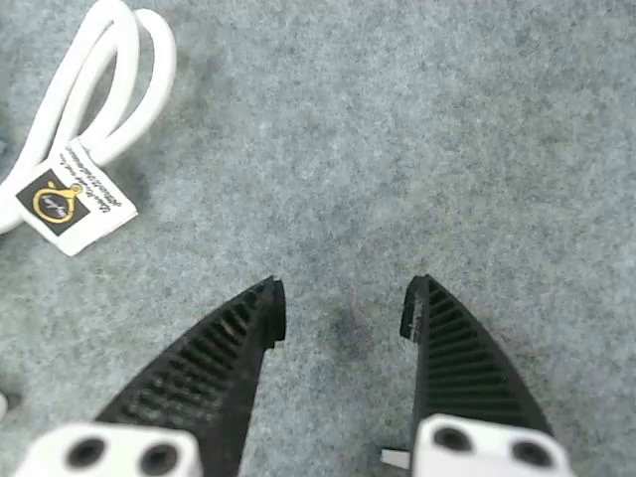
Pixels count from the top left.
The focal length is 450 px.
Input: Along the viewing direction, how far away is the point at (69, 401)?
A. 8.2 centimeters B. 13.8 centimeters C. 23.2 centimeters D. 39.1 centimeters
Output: B.
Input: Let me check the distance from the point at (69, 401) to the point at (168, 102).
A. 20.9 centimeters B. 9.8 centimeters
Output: B.
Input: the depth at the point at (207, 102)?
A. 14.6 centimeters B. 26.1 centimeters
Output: A.
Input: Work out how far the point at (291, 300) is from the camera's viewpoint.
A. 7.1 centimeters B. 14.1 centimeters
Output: B.
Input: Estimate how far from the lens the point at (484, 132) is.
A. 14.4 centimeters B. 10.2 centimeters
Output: A.
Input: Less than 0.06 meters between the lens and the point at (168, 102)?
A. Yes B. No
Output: B.
